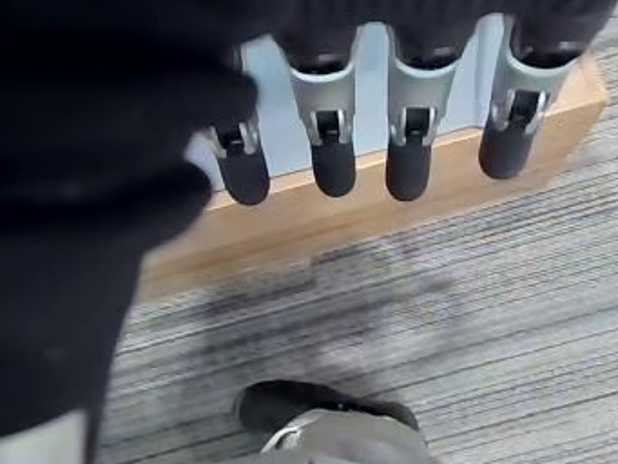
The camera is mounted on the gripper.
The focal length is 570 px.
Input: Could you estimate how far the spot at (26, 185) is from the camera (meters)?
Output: 0.065 meters.
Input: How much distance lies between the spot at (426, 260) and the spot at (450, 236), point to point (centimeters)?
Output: 3.3 centimeters.
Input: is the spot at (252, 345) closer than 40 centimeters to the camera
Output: No.
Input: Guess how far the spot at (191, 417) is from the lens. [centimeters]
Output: 56.2 centimeters.
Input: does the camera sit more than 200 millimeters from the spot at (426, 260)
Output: Yes.
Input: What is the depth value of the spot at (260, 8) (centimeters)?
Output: 6.3 centimeters.
